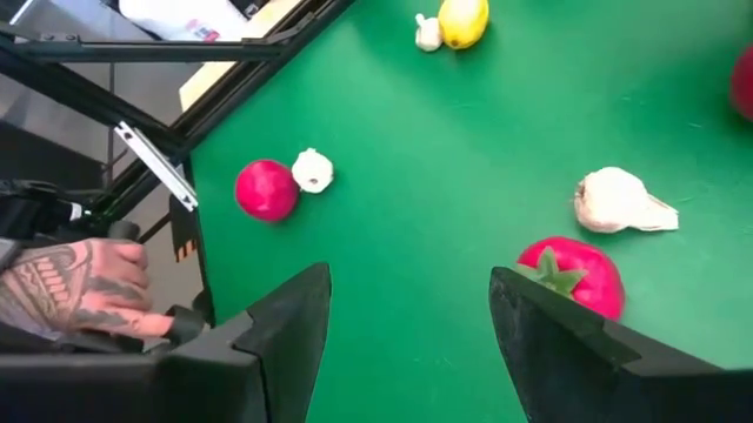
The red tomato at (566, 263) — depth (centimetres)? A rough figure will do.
The camera is 23 centimetres from the red tomato at (566, 263).

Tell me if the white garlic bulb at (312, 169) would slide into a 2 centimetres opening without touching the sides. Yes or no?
No

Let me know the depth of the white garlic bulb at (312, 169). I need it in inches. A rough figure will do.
Maybe 16 inches.

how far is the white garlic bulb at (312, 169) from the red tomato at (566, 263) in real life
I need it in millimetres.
That's roughly 268 millimetres.

